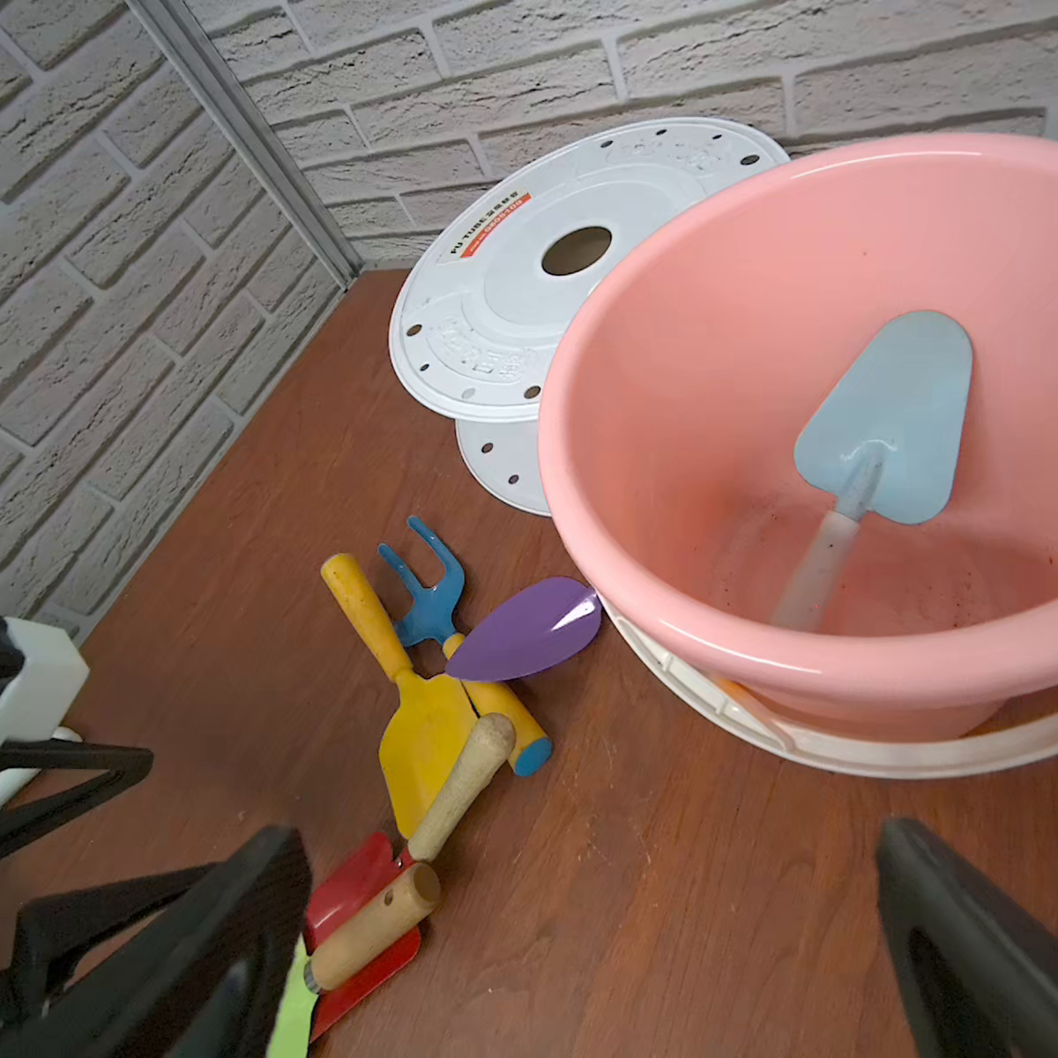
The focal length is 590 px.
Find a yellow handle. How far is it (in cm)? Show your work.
Pixel: (342, 575)
Opposite edges: (332, 557), (403, 674)
Size in pixels = sqrt((403 - 332)^2 + (674 - 557)^2) = 137 px
Physical size ≈ 9.7 cm
Distance from the camera = focal length * physical size / size in pixels = 590 * 9.7 / 137 = 41.8 cm
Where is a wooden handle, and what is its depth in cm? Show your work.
Pixel: (401, 905)
Opposite edges: (307, 985), (437, 876)
Size in pixels = sqrt((437 - 307)^2 + (985 - 876)^2) = 170 px
Physical size ≈ 8.8 cm
Distance from the camera = focal length * physical size / size in pixels = 590 * 8.8 / 170 = 30.5 cm
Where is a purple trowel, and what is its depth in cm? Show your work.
Pixel: (542, 626)
Opposite edges: (504, 603), (543, 670)
Size in pixels = sqrt((543 - 504)^2 + (670 - 603)^2) = 78 px
Physical size ≈ 5.2 cm
Distance from the camera = focal length * physical size / size in pixels = 590 * 5.2 / 78 = 39.3 cm
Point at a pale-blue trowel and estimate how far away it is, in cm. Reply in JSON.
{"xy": [877, 450], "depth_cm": 28.9}
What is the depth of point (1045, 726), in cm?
16.0
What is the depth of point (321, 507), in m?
0.54
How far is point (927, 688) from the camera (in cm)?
13.8
